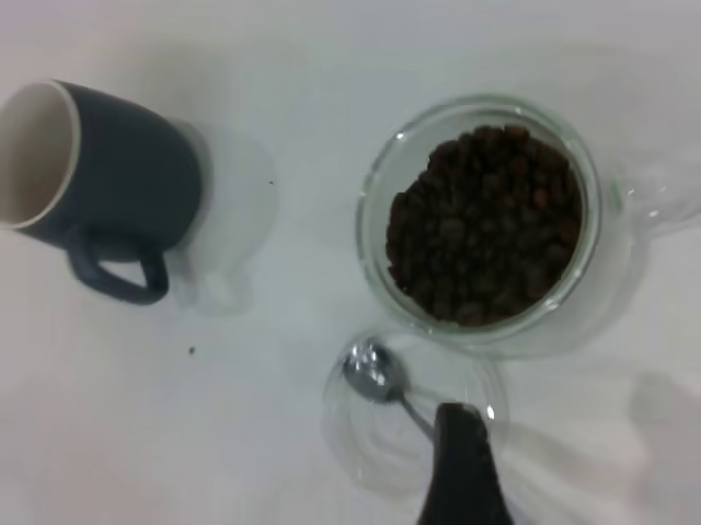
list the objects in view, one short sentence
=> A dark mug, a glass cup of coffee beans, a metal spoon, a small clear dish and a black gripper finger.
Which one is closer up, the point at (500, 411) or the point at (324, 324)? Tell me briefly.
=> The point at (500, 411) sits closer.
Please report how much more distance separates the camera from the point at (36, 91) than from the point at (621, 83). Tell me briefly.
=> About 57 mm further away.
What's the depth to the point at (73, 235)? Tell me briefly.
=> Maybe 331 mm.
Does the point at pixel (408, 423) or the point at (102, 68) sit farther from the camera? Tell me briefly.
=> The farther one is the point at (102, 68).
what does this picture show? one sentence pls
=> A top-down view of a white surface with a glass cup of coffee beans, a dark mug to its left, and a spoon in a small clear dish below, with a black gripper finger reaching in from the bottom edge.
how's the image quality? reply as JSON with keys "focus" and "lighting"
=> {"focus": "somewhat soft", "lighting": "bright, with soft shadows"}
